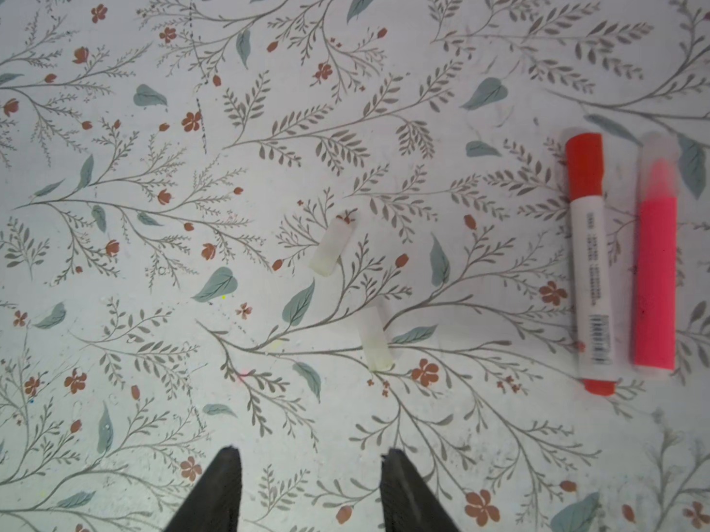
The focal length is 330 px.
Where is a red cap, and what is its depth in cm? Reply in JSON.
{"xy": [583, 166], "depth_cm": 19.9}
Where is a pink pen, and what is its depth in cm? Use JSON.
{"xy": [655, 281], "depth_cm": 18.4}
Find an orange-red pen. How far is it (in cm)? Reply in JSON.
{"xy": [589, 281], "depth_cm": 19.4}
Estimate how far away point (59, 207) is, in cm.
25.9
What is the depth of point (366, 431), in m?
0.203
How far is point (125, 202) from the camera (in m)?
0.252
